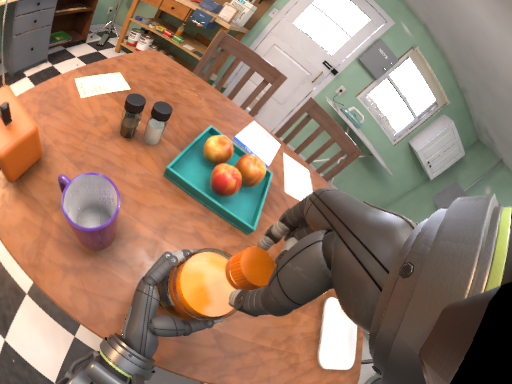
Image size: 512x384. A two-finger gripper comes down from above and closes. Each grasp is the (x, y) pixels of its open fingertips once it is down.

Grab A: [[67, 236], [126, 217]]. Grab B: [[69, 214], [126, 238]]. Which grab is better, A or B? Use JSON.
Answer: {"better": "A", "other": "finger_hits_object"}

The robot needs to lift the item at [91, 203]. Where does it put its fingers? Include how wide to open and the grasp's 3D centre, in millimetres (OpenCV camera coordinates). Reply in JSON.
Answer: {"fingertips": [[70, 233], [120, 223]], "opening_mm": 90, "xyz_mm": [-251, 57, 240]}

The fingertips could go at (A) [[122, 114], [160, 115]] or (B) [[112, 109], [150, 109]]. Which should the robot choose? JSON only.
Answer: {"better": "B", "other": "blocked"}

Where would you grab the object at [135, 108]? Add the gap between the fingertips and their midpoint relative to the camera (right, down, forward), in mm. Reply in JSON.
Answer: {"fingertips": [[118, 108], [146, 114]], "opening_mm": 62, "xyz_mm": [-244, -159, 322]}

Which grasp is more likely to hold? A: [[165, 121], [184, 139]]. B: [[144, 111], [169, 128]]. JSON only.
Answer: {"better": "B", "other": "finger_hits_object"}

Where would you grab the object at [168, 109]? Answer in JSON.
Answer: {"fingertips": [[145, 114], [172, 123]]}

